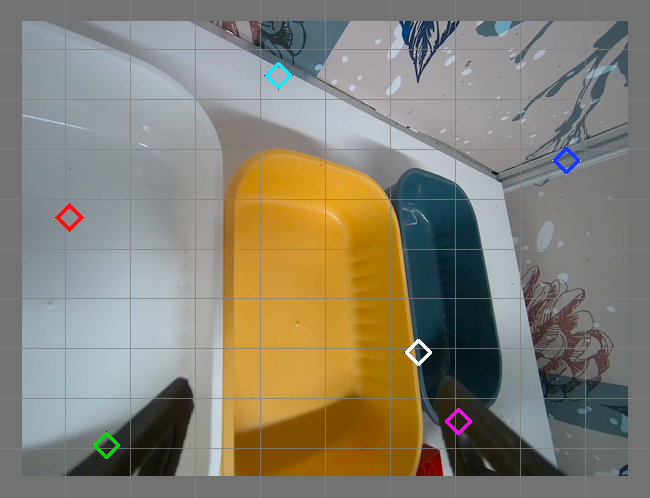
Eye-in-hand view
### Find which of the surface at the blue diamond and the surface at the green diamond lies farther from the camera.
surface at the blue diamond

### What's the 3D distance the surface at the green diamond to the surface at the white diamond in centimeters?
22

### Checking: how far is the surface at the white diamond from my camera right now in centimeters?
23

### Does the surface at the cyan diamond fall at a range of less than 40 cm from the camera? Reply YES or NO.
YES.

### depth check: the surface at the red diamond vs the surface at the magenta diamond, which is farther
surface at the red diamond

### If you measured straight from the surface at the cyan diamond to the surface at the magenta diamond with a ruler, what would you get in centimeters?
32

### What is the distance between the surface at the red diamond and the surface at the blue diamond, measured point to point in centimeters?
81

